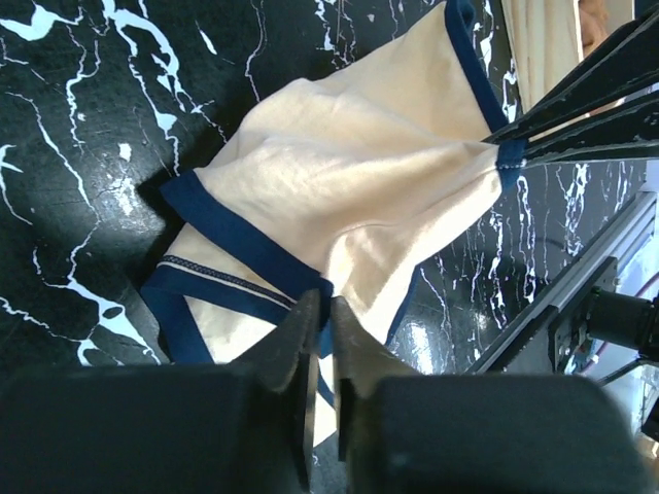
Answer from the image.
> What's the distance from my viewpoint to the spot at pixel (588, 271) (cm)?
Close to 51.8 cm.
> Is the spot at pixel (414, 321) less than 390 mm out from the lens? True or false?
true
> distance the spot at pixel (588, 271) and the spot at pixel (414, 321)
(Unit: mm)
Looks like 352 mm.
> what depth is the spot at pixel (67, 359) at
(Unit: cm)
About 15.7 cm from the camera.
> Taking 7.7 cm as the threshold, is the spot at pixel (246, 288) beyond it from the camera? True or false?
true
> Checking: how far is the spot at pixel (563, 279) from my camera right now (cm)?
It's 47.5 cm away.
